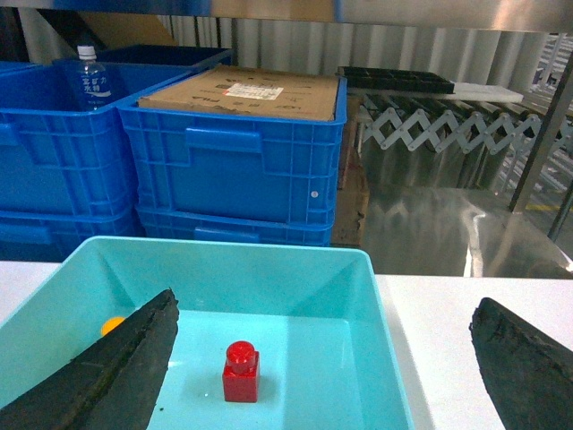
The shelf at (x=542, y=134) lies at a distance from the red block at (x=241, y=371) of about 125.0 cm.
As for the surface at (x=120, y=309) and the red block at (x=241, y=371), the farther away is the surface at (x=120, y=309).
Relative to the camera, the shelf at (x=542, y=134) sits at a depth of 114.0 cm.
The picture puts the blue box at (x=224, y=269) at a depth of 41.2 cm.
In this image, the depth of the grey folding lattice at (x=447, y=125) is roughly 137.0 cm.
The depth at the surface at (x=249, y=282) is 42.0 cm.
Measured point to point, the grey folding lattice at (x=447, y=125) and the blue box at (x=224, y=269) are 124.7 cm apart.
